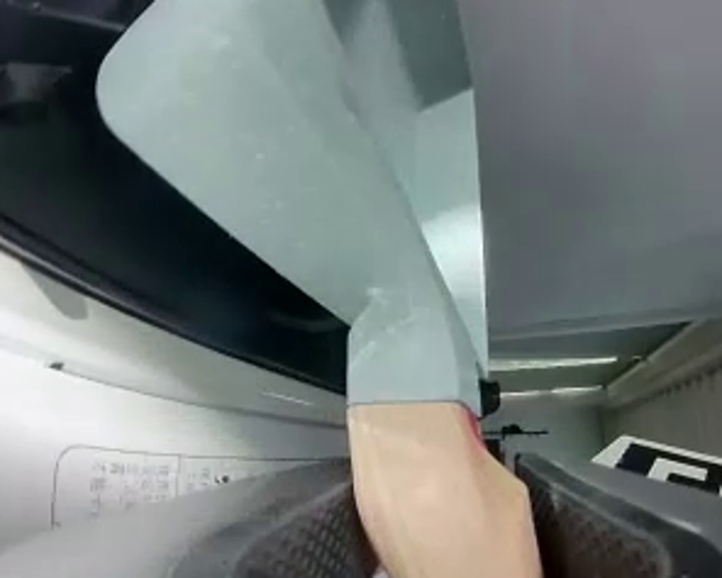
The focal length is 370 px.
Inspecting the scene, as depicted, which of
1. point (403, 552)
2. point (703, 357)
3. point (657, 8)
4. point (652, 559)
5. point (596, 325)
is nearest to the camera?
point (652, 559)

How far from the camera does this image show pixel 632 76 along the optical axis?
1.518 ft

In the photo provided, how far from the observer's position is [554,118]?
23.02 inches

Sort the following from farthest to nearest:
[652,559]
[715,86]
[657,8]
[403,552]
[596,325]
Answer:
[596,325]
[715,86]
[657,8]
[403,552]
[652,559]

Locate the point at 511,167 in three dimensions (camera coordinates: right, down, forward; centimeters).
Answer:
(31.4, -26.7, 72.1)

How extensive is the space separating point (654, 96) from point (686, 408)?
340.0 centimetres

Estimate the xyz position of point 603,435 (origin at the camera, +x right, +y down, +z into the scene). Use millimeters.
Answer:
(3320, 2133, 4241)

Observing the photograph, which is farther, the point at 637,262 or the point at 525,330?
the point at 525,330

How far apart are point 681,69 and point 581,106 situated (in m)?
0.195

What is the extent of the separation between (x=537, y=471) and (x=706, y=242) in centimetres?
131.9

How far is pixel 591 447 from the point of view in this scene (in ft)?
13.989

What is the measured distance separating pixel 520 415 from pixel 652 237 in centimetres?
441.8

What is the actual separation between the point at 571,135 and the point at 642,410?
4.420m

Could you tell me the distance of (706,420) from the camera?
2.075m

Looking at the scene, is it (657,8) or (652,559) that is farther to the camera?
(657,8)

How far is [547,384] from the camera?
13.122ft

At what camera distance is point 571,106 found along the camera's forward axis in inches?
21.73

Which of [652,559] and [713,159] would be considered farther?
[713,159]

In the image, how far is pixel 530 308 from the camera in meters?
1.453

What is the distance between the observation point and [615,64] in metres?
0.455

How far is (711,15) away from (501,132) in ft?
1.395

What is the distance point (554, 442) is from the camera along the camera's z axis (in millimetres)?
4430

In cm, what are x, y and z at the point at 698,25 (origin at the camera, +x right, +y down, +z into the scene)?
(49.9, -42.5, 34.1)
